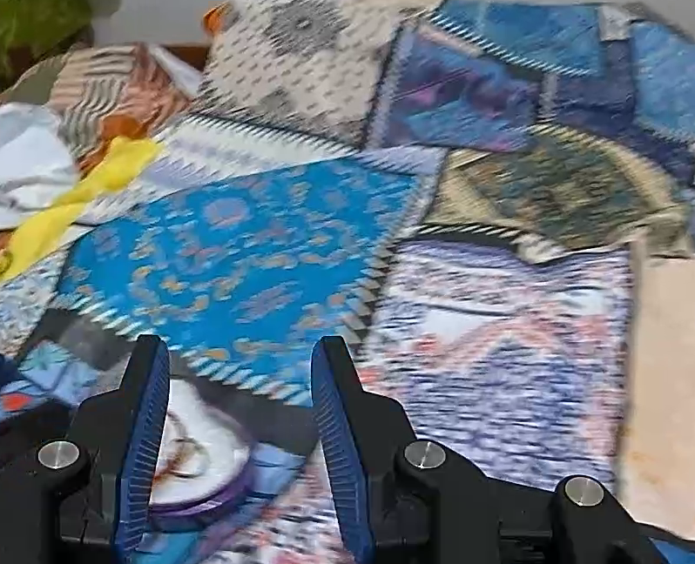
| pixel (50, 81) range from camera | 98.1 cm. |
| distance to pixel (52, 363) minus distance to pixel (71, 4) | -110.8 cm. |
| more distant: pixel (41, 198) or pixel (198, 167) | Pixel (41, 198). |
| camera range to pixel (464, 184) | 45.8 cm. |
